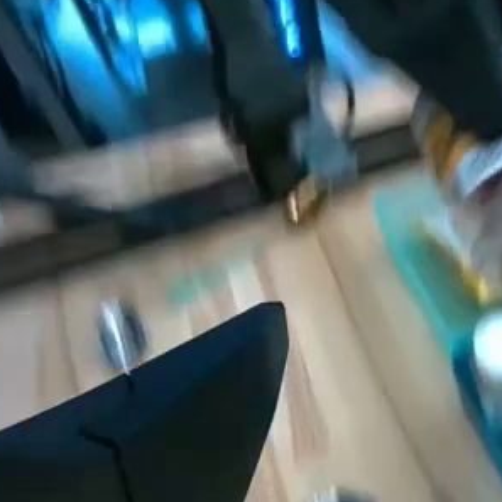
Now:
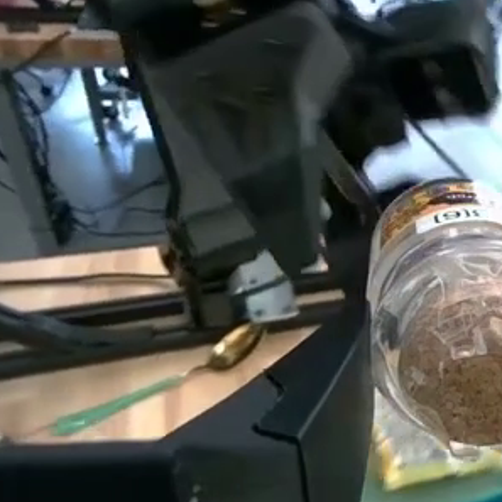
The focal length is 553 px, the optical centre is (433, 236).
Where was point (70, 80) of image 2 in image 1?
[57, 1]
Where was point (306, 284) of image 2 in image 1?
[359, 138]
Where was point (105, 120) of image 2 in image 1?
[104, 37]
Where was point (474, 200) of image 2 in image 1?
moved
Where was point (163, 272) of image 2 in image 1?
[218, 150]
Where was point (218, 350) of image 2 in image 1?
[293, 208]
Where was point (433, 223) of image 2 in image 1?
moved
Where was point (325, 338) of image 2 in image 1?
on the gripper
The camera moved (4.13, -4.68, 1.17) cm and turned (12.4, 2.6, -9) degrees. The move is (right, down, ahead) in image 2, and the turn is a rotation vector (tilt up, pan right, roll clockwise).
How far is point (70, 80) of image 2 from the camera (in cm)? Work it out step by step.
Same point in image 1: (57, 1)
Lens distortion: too large to triangulate
Depth: about 255.5 cm
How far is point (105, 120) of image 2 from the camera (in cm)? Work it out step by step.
Same point in image 1: (104, 37)
Lens distortion: small
With the camera's turn undone = (104, 37) rotated by (-12.4, -2.6, 9) degrees = (116, 112)
Parallax in x = 116 - 105 = 11 px
Pixels from centre = 116 - 433 = -317 px
Depth = (focal length * move right - pixels from centre * move ahead) / parallax = (553 * 4.13 - (-317) * 1.17) / 11 = (2283.89 - (-370.89)) / 11 = 2654.78 / 11 = 241.3 cm
